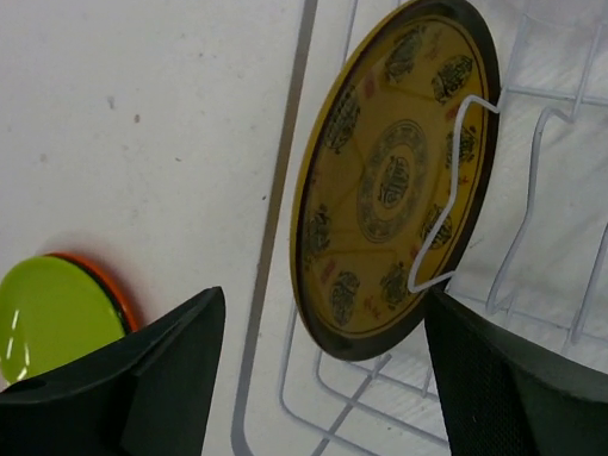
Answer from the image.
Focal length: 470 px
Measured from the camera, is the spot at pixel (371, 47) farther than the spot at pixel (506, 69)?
nope
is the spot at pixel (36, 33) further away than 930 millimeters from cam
nope
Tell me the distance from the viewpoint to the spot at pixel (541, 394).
67 millimeters
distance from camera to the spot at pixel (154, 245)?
359 millimeters
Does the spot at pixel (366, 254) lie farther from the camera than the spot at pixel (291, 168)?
nope
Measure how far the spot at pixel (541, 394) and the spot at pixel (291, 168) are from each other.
246 millimeters
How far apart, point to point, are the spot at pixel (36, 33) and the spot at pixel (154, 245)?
199 millimeters
